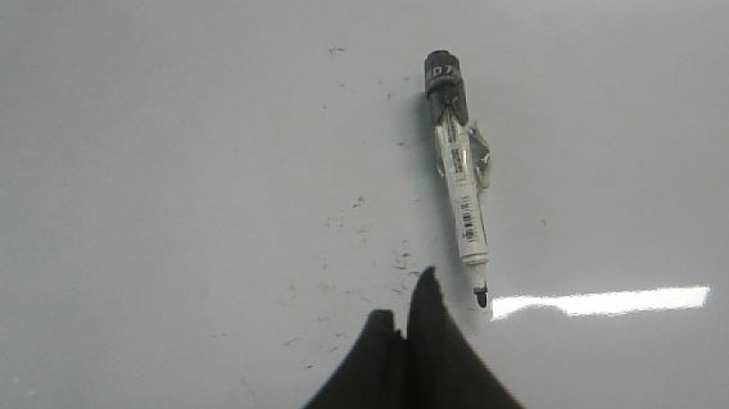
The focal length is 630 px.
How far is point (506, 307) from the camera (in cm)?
33.1
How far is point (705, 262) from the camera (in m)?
0.329
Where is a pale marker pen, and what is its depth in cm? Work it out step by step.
Location: (443, 75)
Endpoints: (439, 50), (484, 306)
Size in the image = √((484 − 439)² + (306 − 50)²) = 260 px
Actual size ≈ 13.6 cm
Distance from the camera = focal length × actual size ÷ size in the image = 630 × 13.6 ÷ 260 = 33.0 cm
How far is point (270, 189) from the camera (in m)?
0.354
